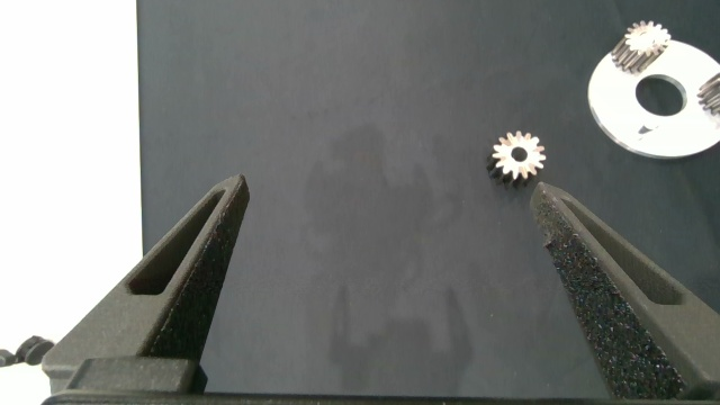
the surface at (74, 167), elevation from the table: 0 mm
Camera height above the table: 378 mm
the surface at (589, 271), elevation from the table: 278 mm
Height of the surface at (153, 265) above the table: 298 mm
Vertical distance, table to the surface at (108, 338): 311 mm
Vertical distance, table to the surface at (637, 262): 281 mm
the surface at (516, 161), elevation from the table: 33 mm
